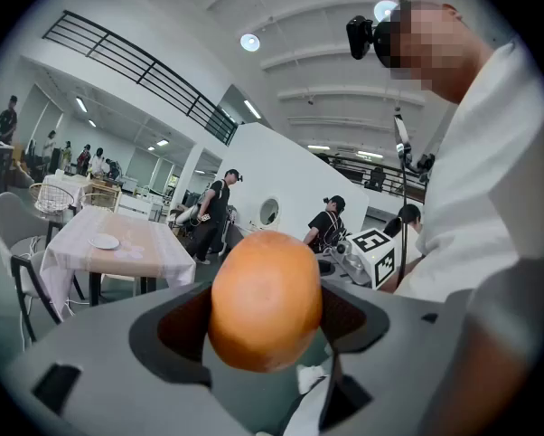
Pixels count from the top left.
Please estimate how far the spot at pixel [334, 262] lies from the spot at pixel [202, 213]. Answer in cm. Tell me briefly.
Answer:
Around 191 centimetres.
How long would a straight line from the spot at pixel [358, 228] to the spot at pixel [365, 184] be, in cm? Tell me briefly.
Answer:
273 centimetres
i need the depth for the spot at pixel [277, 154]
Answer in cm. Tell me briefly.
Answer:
Its depth is about 307 centimetres.
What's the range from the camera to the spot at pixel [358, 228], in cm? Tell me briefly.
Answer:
The depth is 208 centimetres.
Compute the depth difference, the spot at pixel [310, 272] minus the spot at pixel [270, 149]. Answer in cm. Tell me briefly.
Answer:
About -312 centimetres.
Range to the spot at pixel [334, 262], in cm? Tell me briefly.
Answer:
I'd estimate 23 centimetres.
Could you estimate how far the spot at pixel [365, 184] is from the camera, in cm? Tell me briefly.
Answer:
Its depth is about 390 centimetres.
